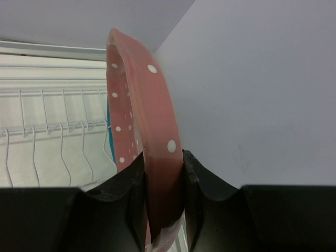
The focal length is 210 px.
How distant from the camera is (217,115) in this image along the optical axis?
0.35 m

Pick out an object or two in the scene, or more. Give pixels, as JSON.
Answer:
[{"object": "blue plate", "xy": [109, 126]}, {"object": "rack wires", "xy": [53, 131]}]

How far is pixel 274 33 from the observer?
0.828 feet

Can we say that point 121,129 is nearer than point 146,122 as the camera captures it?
No

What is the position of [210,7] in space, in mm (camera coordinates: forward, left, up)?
(334, -73, 191)

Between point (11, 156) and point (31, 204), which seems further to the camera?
point (11, 156)

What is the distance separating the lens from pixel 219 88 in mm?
339

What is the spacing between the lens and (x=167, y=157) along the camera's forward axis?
0.11 metres

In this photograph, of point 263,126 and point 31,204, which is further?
point 263,126

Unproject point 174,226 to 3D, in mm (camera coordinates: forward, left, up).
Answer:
(115, -4, -56)

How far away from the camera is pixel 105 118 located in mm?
381

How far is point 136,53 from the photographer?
129mm

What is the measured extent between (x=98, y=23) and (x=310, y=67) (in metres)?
0.33

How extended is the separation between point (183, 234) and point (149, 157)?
1.092 feet

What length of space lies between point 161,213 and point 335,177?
0.690ft

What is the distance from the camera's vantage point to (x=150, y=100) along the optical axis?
11.6 centimetres

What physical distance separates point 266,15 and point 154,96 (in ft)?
0.75

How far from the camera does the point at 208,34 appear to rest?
345 mm
